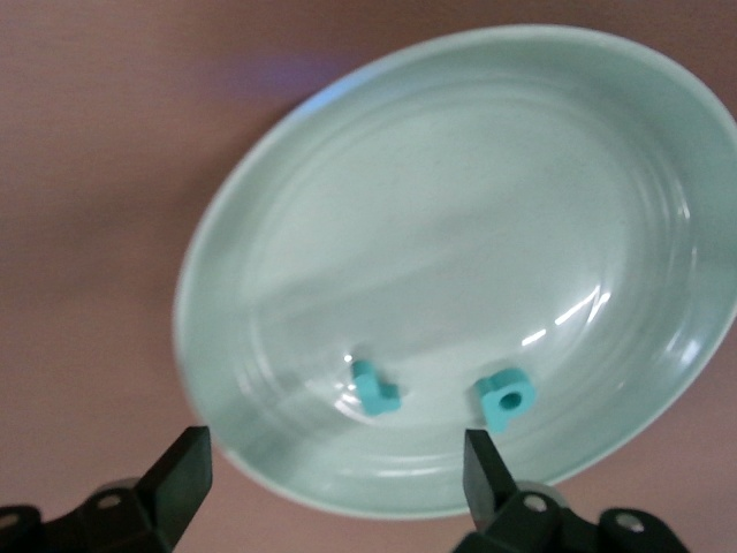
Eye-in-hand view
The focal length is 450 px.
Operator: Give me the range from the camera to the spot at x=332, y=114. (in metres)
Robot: The picture puts the spot at x=332, y=114 at a depth of 0.117 metres.
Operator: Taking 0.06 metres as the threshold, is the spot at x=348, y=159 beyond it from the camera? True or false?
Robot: true
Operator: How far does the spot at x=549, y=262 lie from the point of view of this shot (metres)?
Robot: As far as I can tell, the spot at x=549, y=262 is 0.165 metres from the camera.
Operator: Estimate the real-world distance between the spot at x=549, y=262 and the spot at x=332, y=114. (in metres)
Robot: The actual distance between the spot at x=549, y=262 and the spot at x=332, y=114 is close to 0.098 metres.
